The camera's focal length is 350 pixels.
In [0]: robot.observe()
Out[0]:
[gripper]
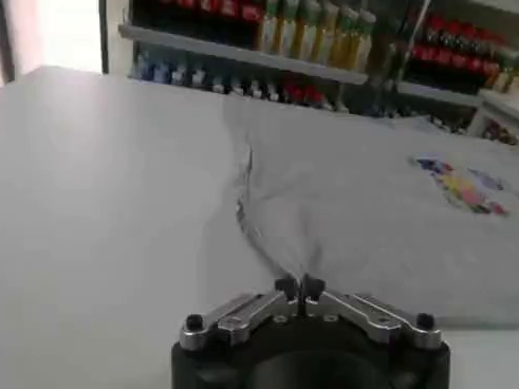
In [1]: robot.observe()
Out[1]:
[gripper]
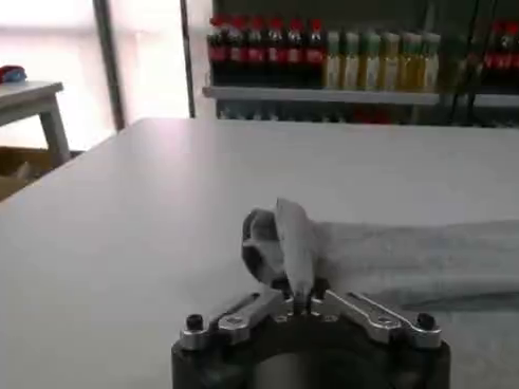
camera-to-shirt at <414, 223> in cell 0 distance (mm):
346
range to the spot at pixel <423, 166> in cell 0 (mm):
478
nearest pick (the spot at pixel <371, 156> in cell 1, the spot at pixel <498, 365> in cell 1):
spot at pixel <498, 365> in cell 1
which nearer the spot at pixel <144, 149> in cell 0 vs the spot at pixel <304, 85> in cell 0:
spot at pixel <144, 149> in cell 0
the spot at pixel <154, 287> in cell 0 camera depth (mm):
224
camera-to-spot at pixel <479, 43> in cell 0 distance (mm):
1304
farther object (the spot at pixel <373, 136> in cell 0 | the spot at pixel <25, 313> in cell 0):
spot at pixel <373, 136> in cell 0
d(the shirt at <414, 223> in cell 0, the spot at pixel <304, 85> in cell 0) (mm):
1157
